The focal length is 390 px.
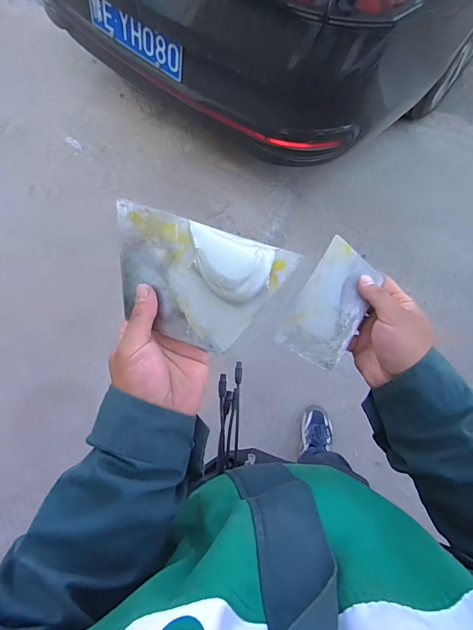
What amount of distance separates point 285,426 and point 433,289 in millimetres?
864

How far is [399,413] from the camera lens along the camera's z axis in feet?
1.31

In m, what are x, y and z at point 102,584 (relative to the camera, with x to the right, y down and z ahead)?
(-0.105, 0.210, 0.315)

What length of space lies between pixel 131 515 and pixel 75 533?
0.145 feet

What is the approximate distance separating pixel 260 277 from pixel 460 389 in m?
0.22

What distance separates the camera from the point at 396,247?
66.07 inches

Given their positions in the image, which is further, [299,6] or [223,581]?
[299,6]

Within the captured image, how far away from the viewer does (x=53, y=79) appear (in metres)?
1.98

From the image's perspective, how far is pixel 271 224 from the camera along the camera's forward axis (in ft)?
5.69

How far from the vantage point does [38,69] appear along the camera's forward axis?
2.00 metres

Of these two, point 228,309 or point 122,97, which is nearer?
point 228,309

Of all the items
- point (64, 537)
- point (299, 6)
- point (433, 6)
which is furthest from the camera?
point (433, 6)

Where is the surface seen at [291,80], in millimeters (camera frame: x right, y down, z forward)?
(180, -760, 1237)

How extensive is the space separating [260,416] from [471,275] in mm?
1046

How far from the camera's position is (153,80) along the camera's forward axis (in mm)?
1437

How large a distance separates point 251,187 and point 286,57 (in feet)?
2.13

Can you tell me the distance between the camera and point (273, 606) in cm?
26.3

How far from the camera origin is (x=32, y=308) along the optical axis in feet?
4.88

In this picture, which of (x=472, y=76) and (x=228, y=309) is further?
(x=472, y=76)

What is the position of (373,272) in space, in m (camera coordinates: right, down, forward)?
(0.152, -0.048, 0.435)

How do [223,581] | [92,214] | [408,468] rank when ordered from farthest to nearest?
[92,214]
[408,468]
[223,581]

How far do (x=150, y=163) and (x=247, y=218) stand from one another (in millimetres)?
526

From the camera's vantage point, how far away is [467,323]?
161.2cm
